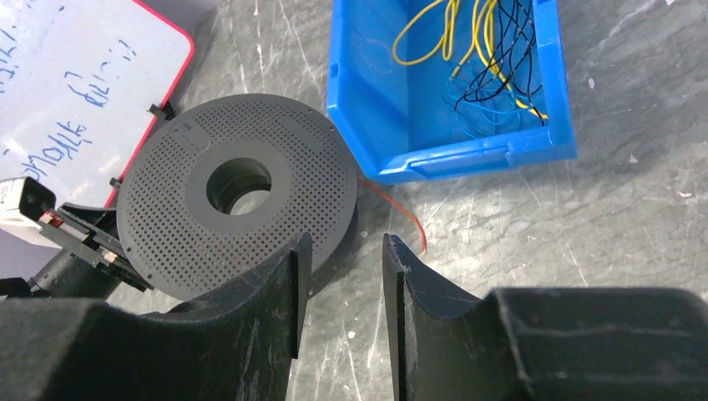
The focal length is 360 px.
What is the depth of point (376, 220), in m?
0.353
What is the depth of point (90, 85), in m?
0.561
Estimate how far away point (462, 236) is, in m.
0.303
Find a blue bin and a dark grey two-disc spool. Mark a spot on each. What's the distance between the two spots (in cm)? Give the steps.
Blue bin: at (384, 104), depth ≈ 31.7 cm
Dark grey two-disc spool: at (251, 142), depth ≈ 31.5 cm
Gap across the image ≈ 12.1 cm
Depth gap = 31.7 - 31.5 = 0.2 cm
Straight-line distance = √(gap across the image² + depth gap²) = √(12.1² + 0.2²) = 12.1 cm
